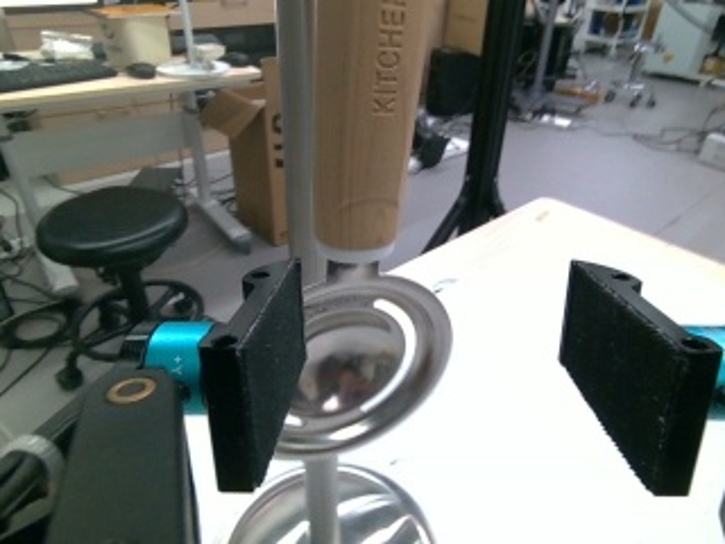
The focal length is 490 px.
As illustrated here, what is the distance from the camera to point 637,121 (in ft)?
11.852

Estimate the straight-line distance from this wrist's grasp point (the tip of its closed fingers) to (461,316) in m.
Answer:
0.435

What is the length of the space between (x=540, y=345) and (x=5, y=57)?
6.052ft

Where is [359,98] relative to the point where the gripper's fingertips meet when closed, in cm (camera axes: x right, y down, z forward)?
(-1.6, -4.9, 0.5)

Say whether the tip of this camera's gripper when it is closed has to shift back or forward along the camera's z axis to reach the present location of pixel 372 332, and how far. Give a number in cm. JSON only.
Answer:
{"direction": "forward", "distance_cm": 3.4}

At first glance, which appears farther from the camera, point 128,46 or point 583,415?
point 128,46

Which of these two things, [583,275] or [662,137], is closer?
[583,275]

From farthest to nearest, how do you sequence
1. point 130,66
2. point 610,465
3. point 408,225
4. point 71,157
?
point 408,225 > point 71,157 > point 130,66 > point 610,465

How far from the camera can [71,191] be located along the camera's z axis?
2100mm

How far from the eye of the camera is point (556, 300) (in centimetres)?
56.4

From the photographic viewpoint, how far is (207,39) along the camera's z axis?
6.232ft

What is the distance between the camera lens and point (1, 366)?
1406mm

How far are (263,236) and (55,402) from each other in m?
0.933

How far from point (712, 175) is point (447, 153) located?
1.534m

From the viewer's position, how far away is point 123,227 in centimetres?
112.1

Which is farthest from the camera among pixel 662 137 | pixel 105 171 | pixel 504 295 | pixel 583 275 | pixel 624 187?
pixel 662 137

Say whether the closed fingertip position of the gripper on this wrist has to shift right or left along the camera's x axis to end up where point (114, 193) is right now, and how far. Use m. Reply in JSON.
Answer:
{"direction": "left", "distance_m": 0.638}

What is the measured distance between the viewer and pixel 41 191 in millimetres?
2052

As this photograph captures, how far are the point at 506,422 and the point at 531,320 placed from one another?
15.2 centimetres

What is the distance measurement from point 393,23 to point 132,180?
2554 mm

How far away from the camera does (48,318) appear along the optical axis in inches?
60.71

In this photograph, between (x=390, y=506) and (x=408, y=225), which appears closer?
(x=390, y=506)

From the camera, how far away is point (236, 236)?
6.216 ft

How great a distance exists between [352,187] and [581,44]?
5.520m

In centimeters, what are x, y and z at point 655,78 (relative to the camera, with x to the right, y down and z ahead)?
(294.2, -194.3, 474.6)

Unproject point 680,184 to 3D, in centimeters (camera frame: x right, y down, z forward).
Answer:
(175.2, -48.1, 260.1)

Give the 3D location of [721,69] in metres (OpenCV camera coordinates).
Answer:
(3.291, -1.861, 4.301)
